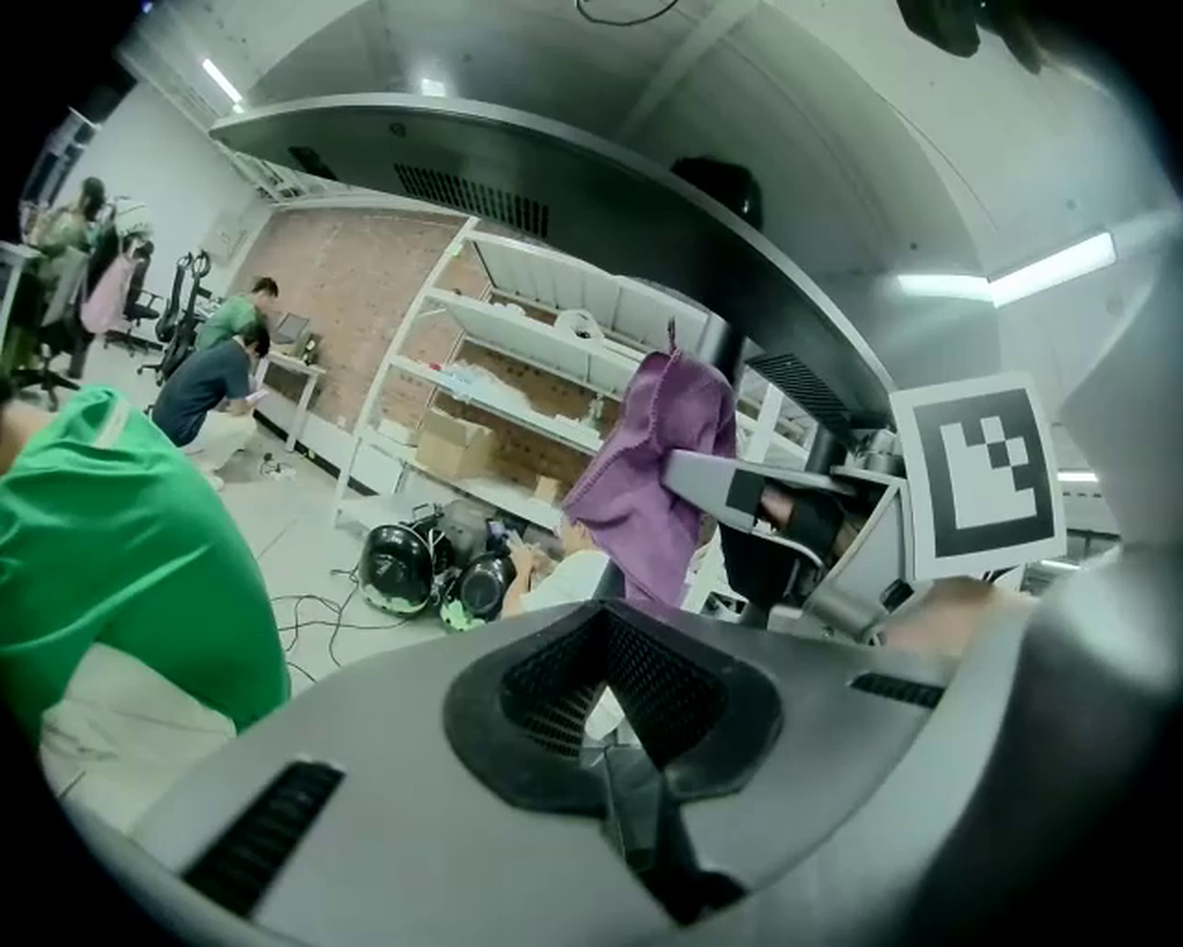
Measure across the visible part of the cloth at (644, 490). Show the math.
Physical size: about 13.6 cm
Edges: (618, 566), (692, 357)
Apparent size = sqrt((692 - 618)^2 + (566 - 357)^2) = 222 px
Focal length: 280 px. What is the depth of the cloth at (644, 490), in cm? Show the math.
Distance = focal length * physical size / apparent size = 280 * 13.6 / 222 = 17.2 cm
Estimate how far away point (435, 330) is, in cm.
183.5
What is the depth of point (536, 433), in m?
1.86
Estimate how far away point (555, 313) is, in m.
1.84
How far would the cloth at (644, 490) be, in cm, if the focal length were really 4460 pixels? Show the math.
Distance = focal length * physical size / apparent size = 4460 * 13.6 / 222 = 273.2 cm
